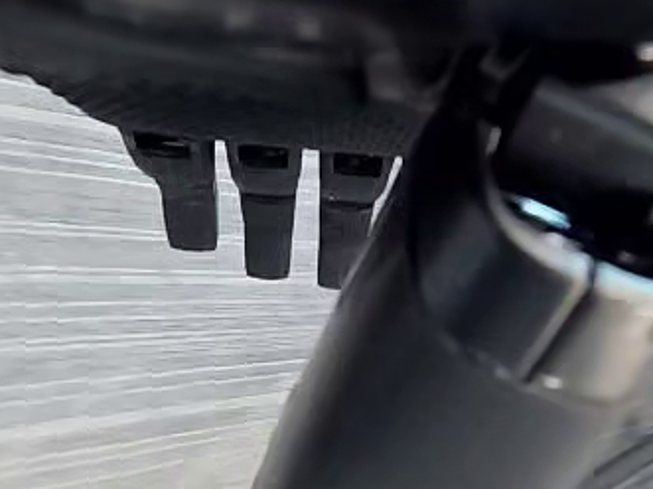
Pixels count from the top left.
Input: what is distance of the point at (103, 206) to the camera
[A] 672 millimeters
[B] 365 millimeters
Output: [A]
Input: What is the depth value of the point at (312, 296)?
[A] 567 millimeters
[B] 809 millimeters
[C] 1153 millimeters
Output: [B]
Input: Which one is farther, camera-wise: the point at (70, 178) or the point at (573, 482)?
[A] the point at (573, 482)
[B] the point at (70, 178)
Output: [B]
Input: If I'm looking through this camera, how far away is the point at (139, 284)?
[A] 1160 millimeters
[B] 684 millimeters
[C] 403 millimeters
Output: [B]
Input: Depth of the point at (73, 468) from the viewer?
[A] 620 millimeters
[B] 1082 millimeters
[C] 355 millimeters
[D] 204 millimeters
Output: [A]
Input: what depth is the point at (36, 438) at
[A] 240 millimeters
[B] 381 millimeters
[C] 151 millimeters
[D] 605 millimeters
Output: [D]
